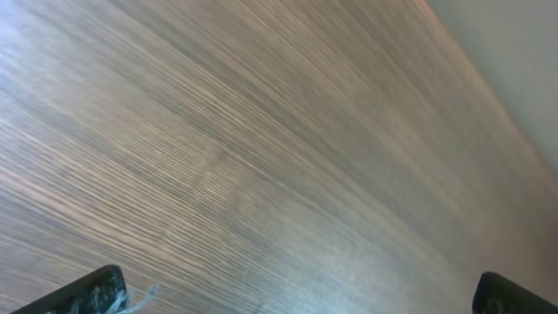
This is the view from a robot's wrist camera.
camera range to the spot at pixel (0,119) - 228 mm
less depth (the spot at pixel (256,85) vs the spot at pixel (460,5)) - the spot at pixel (256,85)
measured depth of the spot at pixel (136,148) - 263 mm
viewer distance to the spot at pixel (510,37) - 393 mm
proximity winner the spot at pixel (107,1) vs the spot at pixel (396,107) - the spot at pixel (107,1)
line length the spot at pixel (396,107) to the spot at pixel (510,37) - 161 mm
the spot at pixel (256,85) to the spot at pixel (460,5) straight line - 265 mm
